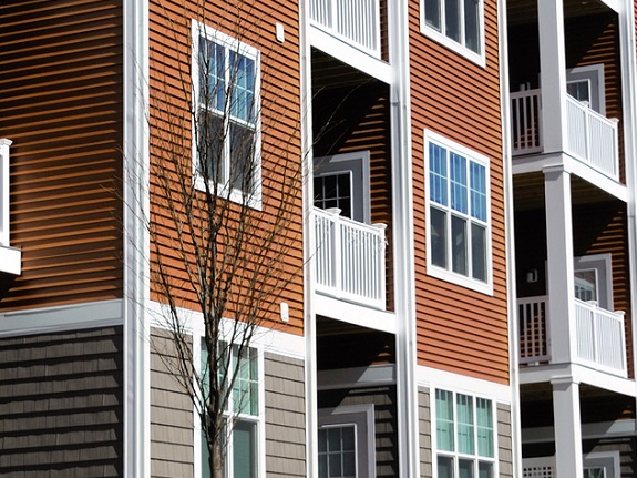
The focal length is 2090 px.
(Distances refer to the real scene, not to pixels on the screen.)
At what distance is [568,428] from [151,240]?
1265cm

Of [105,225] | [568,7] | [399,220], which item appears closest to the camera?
[105,225]

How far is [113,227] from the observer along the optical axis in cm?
2174

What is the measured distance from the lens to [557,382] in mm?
33108

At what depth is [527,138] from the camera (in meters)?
34.1

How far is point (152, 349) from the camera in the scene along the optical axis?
2178 centimetres

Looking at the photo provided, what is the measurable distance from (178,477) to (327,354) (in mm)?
6502

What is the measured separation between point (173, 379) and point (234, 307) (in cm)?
123

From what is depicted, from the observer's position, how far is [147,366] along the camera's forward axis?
21584mm

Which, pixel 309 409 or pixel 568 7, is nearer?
pixel 309 409

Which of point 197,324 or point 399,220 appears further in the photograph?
point 399,220

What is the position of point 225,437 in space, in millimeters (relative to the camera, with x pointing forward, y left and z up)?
(19245, 857, -1820)

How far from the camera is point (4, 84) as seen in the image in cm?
2258

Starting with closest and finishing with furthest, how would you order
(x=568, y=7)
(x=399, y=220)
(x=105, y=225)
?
(x=105, y=225) < (x=399, y=220) < (x=568, y=7)

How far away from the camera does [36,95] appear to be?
73.5 ft

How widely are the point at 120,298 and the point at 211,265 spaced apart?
14.7 ft

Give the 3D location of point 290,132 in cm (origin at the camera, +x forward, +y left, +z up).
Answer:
(2550, 34, 130)

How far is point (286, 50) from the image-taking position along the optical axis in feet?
83.6

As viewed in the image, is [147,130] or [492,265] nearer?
[147,130]

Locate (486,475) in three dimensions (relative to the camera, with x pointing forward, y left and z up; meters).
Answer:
(30.36, -2.40, -3.38)

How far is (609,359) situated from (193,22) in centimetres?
1407

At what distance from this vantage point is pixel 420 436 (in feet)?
92.0

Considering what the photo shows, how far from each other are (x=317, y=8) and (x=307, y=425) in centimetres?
539
